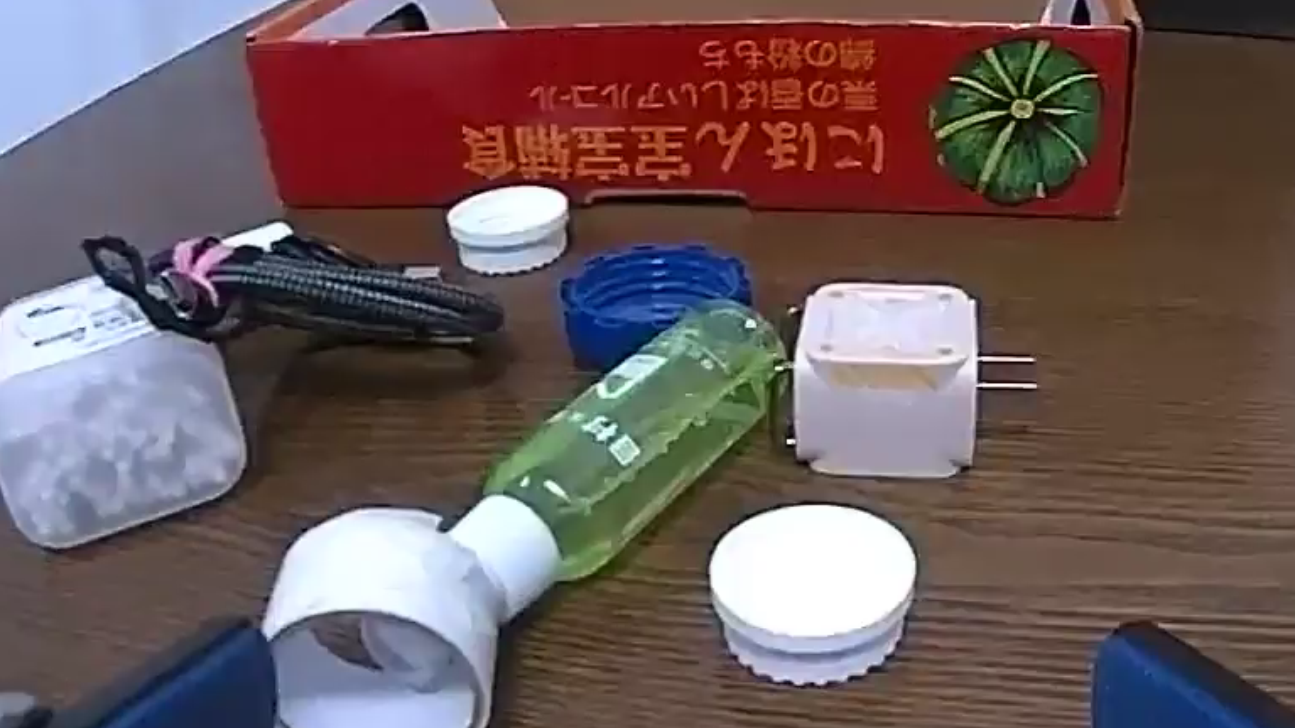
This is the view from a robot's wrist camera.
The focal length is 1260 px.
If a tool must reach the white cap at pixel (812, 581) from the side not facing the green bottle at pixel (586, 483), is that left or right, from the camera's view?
Right
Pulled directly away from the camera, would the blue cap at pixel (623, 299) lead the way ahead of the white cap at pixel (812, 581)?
Yes
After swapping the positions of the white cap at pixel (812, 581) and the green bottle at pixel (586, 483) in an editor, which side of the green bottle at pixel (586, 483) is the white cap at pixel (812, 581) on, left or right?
Left
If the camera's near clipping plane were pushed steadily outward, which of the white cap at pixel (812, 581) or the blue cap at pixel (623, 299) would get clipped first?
The white cap
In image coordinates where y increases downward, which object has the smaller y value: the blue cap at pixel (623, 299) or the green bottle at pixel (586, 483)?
The blue cap
